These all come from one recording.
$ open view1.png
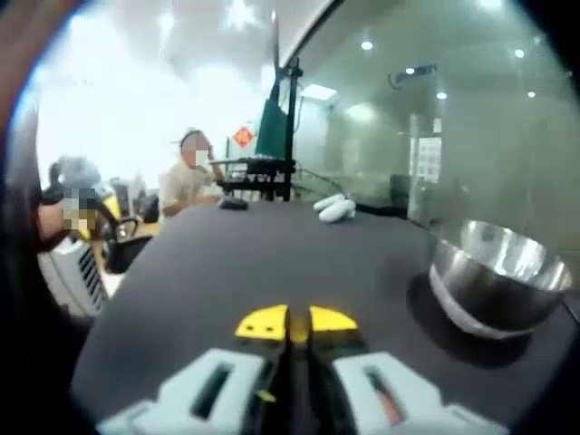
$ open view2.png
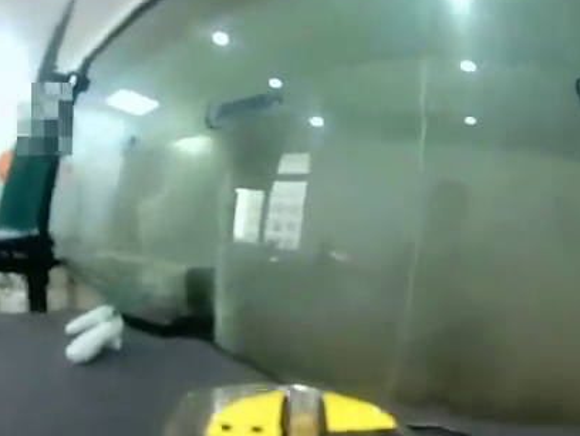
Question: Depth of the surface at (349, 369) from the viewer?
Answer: 46.3 centimeters

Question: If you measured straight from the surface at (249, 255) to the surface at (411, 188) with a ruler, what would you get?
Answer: 34.9 centimeters

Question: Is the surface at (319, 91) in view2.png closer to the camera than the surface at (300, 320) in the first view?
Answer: No

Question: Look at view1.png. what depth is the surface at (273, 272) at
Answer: 24.2 centimeters

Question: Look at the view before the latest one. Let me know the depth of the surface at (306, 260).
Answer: 27.8 centimeters

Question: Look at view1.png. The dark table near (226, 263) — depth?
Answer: 25.3 centimeters

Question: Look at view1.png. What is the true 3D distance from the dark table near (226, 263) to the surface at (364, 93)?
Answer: 92.6 centimeters

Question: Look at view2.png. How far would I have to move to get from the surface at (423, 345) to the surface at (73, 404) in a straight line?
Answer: 51.0 centimeters

